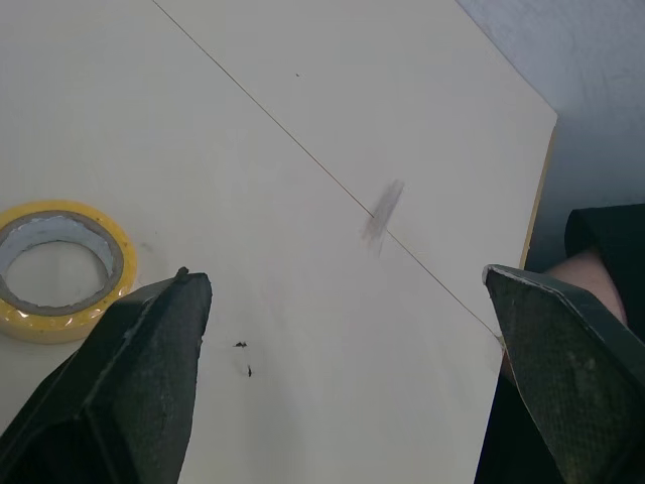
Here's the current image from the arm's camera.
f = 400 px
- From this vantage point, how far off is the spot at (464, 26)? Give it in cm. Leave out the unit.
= 48.8
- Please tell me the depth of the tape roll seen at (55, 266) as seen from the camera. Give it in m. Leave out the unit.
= 0.148
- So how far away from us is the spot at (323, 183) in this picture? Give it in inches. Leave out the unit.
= 9.6
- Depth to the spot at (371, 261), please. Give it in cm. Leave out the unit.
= 23.5
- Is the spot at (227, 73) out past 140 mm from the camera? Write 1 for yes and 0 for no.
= 1
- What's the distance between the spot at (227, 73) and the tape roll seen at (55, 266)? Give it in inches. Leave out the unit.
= 6.0
